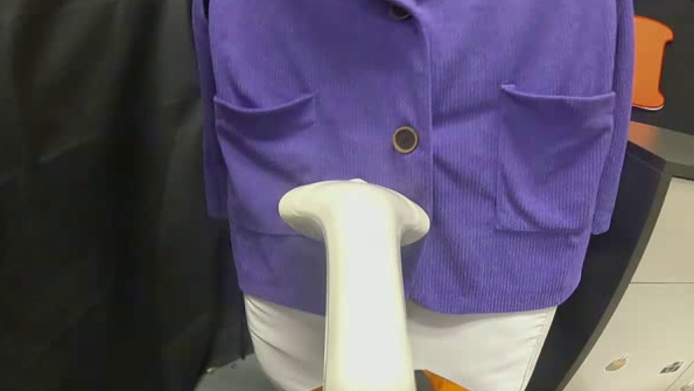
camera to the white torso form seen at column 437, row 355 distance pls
around 402 millimetres

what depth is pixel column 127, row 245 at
around 953 millimetres

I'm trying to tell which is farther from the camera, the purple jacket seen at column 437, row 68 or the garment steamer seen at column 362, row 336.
the purple jacket

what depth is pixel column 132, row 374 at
around 966 millimetres

